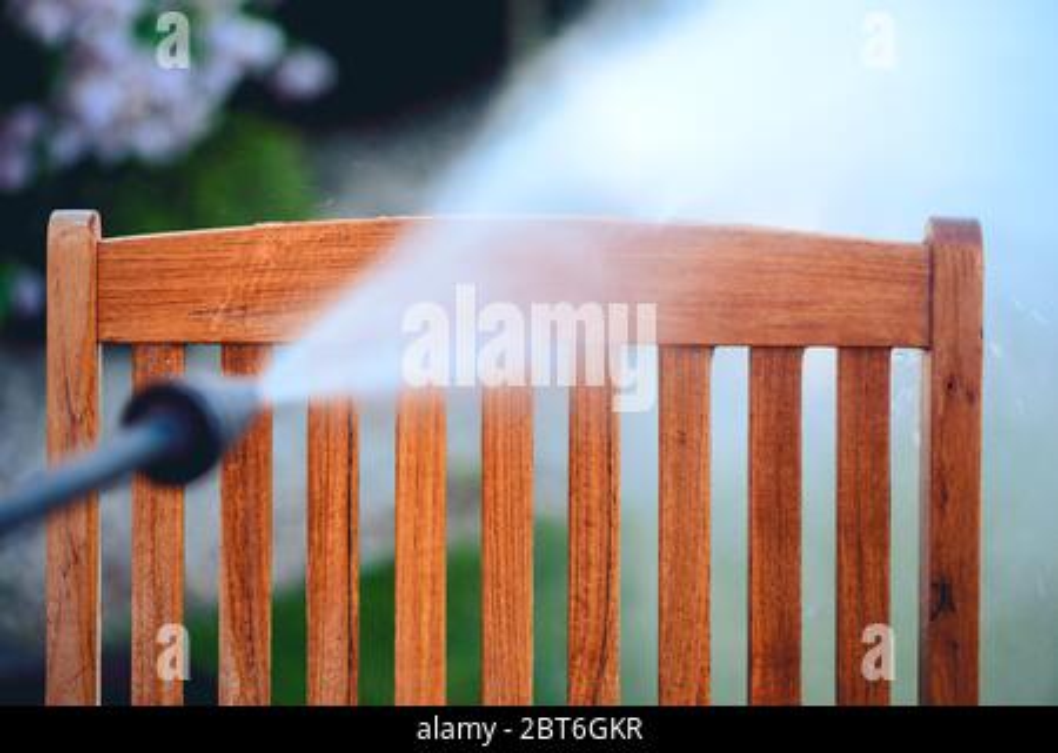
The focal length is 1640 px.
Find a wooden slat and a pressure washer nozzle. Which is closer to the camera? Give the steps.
Wooden slat: at (607, 255), depth ≈ 90.2 cm
Pressure washer nozzle: at (193, 422), depth ≈ 59.2 cm
Compare the depths: 59.2 < 90.2
Closer: pressure washer nozzle
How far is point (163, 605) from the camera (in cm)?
92.6
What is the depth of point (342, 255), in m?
0.902
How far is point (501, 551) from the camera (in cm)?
90.2
